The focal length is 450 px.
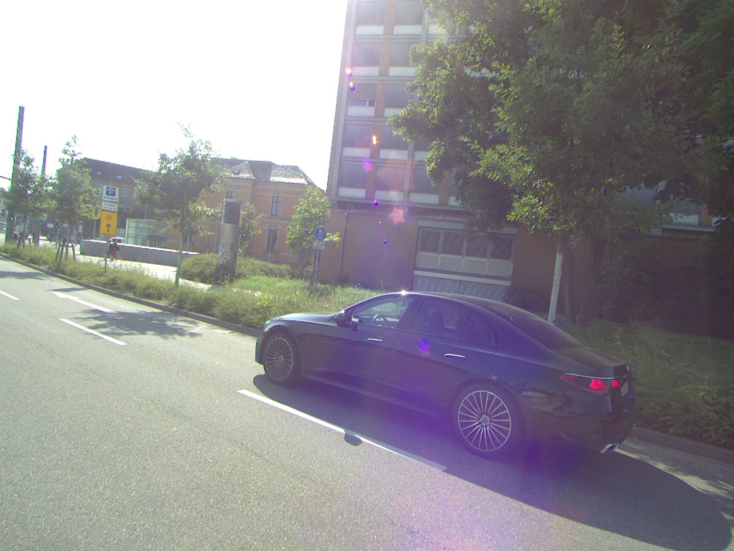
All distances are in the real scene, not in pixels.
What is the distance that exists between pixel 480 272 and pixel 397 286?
515 centimetres

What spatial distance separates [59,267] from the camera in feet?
66.9

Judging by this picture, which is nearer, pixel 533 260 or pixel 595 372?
pixel 595 372

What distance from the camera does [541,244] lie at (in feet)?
82.1

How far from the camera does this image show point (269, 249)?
208 ft

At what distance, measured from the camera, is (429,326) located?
4884 millimetres

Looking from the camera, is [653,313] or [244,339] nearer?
[244,339]

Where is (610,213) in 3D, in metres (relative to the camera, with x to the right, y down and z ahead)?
(3.27, -0.80, 5.91)

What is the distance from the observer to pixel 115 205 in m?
18.8

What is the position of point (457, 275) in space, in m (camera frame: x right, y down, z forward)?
(5.43, 0.02, 26.72)

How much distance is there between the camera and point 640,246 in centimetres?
2231

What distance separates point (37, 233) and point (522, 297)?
50.3 m

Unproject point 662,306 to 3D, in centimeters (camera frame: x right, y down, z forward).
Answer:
(1388, 141, 2046)

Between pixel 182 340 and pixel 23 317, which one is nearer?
pixel 182 340

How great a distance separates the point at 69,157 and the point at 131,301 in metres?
12.2

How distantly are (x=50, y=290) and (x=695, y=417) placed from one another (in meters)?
16.6

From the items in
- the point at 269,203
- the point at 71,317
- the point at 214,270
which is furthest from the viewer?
the point at 269,203

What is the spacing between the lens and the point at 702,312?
2086 cm

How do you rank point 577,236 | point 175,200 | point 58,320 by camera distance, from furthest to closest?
1. point 175,200
2. point 58,320
3. point 577,236

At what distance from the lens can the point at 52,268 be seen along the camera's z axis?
21721 mm

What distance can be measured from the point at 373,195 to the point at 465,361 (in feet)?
124

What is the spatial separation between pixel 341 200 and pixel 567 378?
39.1 metres

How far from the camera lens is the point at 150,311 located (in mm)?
12502
